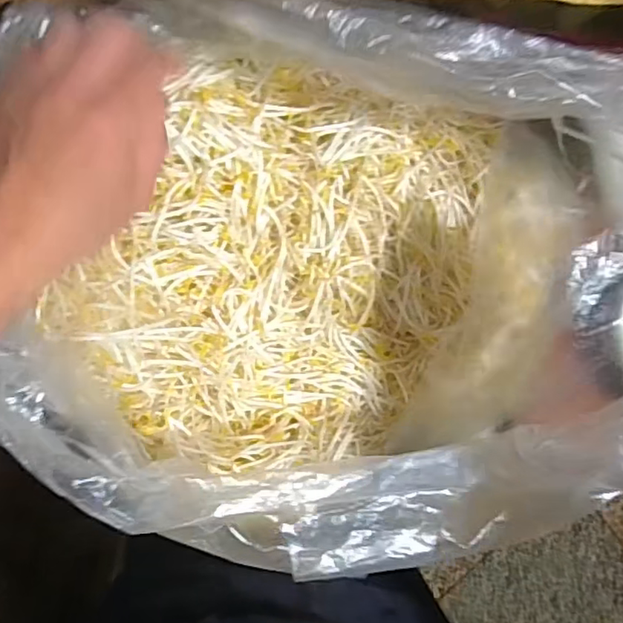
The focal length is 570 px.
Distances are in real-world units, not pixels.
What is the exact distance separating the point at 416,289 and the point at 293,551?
0.263m

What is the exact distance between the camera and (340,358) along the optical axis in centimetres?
54.6

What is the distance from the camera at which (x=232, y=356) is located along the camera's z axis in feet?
1.650

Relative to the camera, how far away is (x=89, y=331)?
430 millimetres

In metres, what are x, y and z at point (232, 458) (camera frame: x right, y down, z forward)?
(-0.077, 0.133, 0.514)

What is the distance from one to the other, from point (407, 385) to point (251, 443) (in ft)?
0.537

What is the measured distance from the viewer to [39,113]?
267 millimetres

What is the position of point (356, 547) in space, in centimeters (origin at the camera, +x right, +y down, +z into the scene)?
(2.8, 17.3, 42.6)

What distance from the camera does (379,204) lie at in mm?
535

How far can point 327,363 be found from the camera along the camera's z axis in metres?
0.544

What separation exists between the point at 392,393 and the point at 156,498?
0.284 m

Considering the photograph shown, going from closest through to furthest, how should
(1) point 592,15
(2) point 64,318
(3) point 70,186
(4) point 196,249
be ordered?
(3) point 70,186
(2) point 64,318
(4) point 196,249
(1) point 592,15

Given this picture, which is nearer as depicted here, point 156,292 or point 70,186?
point 70,186

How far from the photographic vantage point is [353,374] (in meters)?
0.554

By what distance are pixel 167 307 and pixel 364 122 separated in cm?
23.6

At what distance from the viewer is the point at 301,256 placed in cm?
50.6

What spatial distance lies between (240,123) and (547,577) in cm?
143.8

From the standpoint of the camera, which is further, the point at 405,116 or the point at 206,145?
the point at 405,116

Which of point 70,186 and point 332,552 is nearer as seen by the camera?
point 70,186

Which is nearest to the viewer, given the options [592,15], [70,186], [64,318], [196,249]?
[70,186]

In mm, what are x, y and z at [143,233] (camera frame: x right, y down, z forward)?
(-140, -64, 449)

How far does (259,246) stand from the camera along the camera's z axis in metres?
0.494

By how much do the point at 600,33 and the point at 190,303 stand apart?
42.7cm
